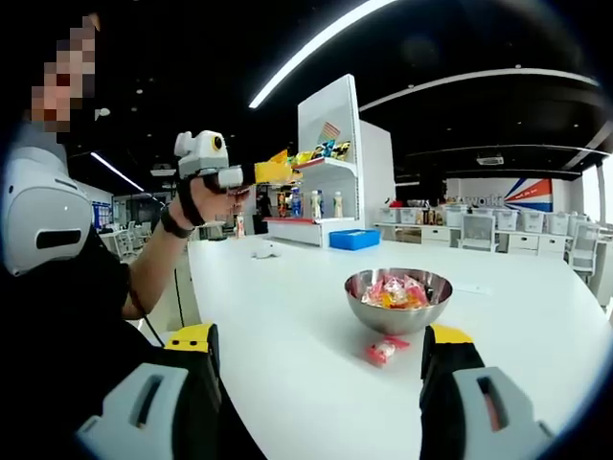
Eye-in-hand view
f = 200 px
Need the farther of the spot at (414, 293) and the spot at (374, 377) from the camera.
spot at (414, 293)
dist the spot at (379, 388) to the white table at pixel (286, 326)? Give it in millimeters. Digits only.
225
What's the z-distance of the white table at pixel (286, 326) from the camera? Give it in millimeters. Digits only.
368
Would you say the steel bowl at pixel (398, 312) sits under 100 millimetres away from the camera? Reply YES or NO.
NO
